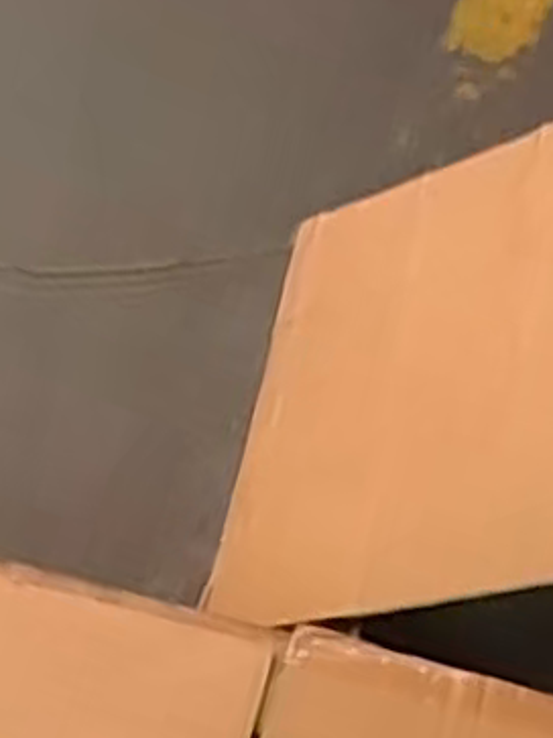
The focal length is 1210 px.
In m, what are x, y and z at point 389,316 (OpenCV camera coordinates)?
(0.097, -0.045, 1.068)

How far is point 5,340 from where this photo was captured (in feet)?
3.761

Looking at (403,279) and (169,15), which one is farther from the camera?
(169,15)

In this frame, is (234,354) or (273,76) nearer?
(234,354)

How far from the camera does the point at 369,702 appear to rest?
2.729ft

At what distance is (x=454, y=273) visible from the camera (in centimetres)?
104.9

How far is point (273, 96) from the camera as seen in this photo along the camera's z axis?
2.028 m

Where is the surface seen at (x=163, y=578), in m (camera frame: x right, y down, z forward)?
(-0.102, 0.189, 1.078)

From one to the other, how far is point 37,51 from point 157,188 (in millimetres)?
310

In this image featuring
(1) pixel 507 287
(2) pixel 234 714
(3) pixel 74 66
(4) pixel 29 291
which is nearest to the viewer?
(2) pixel 234 714

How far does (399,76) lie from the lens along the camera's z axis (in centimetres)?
193.2

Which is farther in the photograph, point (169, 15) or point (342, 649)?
point (169, 15)

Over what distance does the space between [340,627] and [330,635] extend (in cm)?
1.4

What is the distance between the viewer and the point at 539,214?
1026 mm

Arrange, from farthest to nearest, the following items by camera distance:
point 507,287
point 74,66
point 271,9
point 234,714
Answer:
1. point 74,66
2. point 271,9
3. point 507,287
4. point 234,714

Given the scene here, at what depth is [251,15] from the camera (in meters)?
1.916

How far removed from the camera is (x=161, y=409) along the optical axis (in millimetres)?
1145

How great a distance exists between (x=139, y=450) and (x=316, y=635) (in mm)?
326

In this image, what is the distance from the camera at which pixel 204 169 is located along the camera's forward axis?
85.67 inches

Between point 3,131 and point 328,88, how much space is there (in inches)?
23.65

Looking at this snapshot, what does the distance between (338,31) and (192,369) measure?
2.932ft

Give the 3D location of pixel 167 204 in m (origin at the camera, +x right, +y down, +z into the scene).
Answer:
(-0.200, -0.298, 2.232)

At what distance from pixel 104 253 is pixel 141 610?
152.6cm
